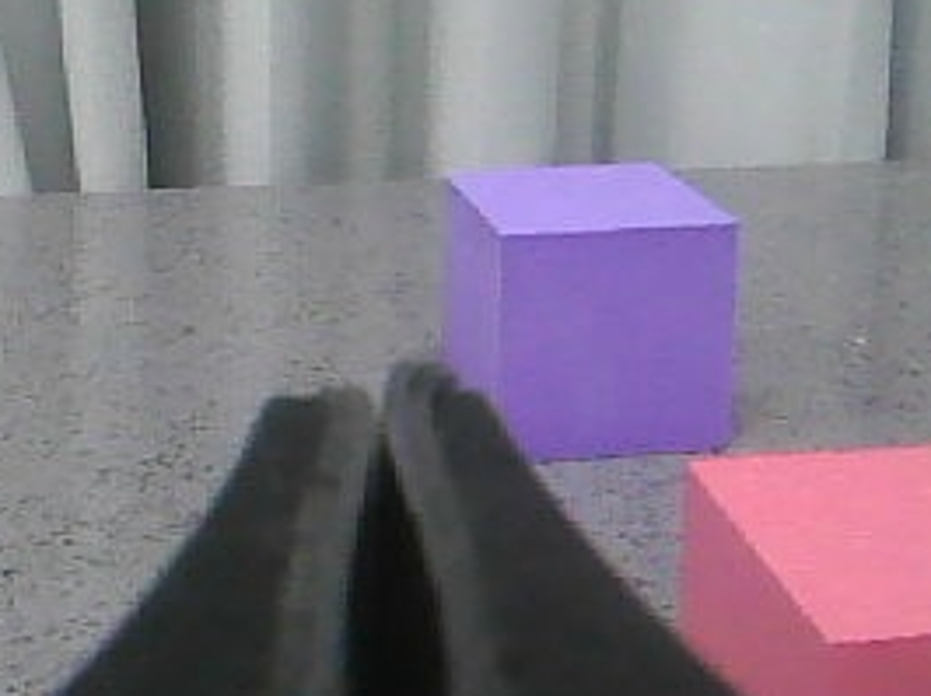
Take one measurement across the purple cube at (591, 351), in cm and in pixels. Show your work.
Actual span ≈ 7.8 cm
Endpoints: (591, 166), (591, 456)
Span in the image = 456 - 166 = 290 px
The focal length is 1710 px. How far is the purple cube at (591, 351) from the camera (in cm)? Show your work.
Depth = focal length × actual span / span in the image = 1710 × 7.8 / 290 = 46.0 cm
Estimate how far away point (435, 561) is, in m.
0.094
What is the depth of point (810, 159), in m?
0.718
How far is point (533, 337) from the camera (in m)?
0.418
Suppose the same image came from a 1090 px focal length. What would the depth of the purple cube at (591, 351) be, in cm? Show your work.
Depth = focal length × actual span / span in the image = 1090 × 7.8 / 290 = 29.3 cm
